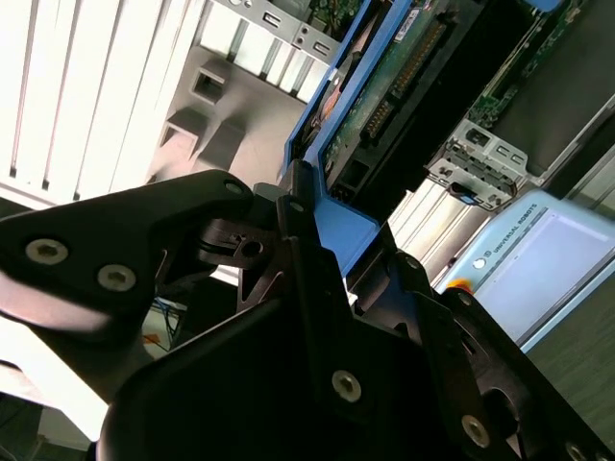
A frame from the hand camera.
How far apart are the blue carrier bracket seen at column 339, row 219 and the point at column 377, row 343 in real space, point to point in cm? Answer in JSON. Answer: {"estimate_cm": 5.7}
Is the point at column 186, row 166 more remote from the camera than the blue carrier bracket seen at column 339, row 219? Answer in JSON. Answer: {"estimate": true}
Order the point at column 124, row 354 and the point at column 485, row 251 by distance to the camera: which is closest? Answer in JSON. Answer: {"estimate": "point at column 124, row 354"}
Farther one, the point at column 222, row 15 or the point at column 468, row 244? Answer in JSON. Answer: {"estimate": "point at column 468, row 244"}
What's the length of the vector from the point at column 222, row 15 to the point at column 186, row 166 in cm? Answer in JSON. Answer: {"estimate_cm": 17.7}
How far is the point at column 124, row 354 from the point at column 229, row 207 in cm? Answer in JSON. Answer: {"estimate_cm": 4.8}
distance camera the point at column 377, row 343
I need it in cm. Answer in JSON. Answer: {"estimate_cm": 8.6}
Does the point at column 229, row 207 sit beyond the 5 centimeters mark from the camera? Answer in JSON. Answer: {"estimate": true}
